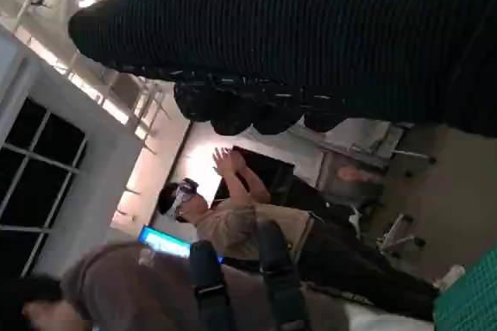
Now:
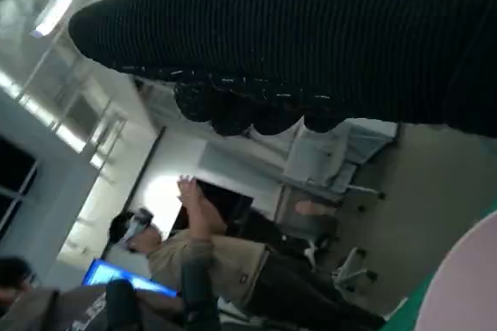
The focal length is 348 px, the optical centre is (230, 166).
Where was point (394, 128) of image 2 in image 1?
hidden
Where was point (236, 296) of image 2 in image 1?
hidden
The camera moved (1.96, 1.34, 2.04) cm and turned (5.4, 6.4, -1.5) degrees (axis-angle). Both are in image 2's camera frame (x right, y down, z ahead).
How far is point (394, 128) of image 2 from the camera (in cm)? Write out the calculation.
Same point in image 1: hidden, so can't triangulate
Estimated depth ~ 253.4 cm
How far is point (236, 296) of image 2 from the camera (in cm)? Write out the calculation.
Same point in image 1: hidden, so can't triangulate
Estimated depth ~ 126.8 cm
